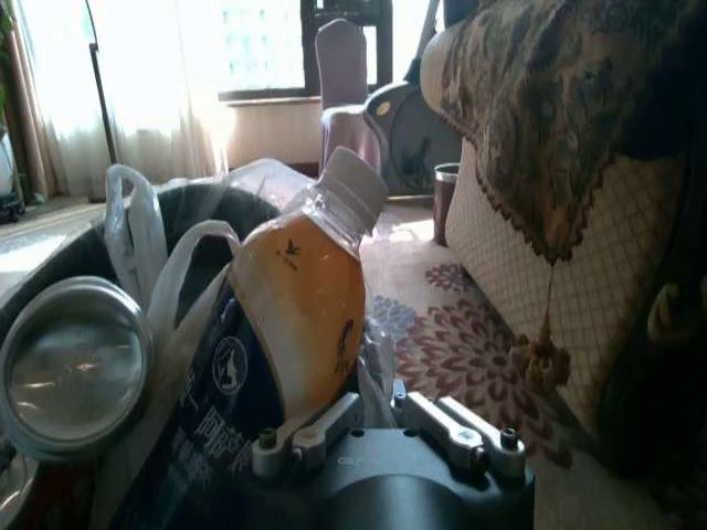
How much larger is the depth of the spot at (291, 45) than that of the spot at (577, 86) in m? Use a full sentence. The depth gap between the spot at (577, 86) and the farther spot at (291, 45) is 2.41 metres.
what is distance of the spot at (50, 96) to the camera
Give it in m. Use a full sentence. The spot at (50, 96) has a depth from the camera of 2.63 metres.
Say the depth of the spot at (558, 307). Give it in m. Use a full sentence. Looking through the camera, the spot at (558, 307) is about 0.71 metres away.
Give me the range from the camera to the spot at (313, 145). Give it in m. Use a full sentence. Along the camera's viewing axis, the spot at (313, 145) is 2.93 metres out.
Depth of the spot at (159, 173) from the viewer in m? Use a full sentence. The spot at (159, 173) is at a depth of 2.80 metres.
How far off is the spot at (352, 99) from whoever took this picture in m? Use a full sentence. In camera coordinates, the spot at (352, 99) has a depth of 2.76 metres.
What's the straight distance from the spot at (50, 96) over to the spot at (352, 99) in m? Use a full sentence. As the crow flies, the spot at (50, 96) to the spot at (352, 99) is 2.23 metres.
